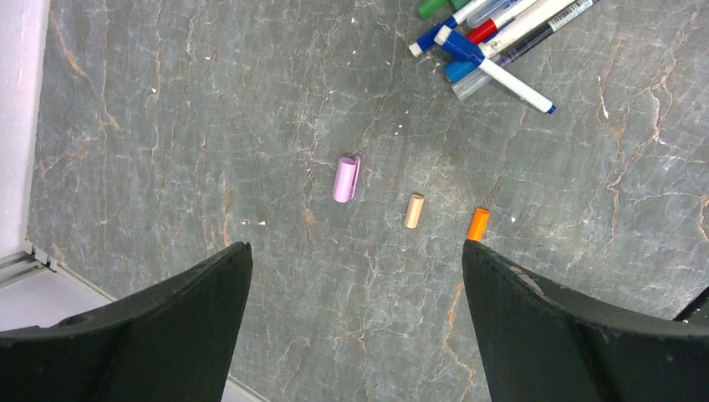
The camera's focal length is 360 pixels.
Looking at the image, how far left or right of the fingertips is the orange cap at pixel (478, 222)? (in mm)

109 mm right.

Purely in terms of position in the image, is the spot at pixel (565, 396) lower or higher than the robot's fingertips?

Lower.

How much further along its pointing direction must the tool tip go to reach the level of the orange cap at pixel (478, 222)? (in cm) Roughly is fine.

11 cm.

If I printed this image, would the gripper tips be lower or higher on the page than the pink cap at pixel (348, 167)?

Lower.

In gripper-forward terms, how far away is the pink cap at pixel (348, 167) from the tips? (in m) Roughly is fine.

0.16 m.

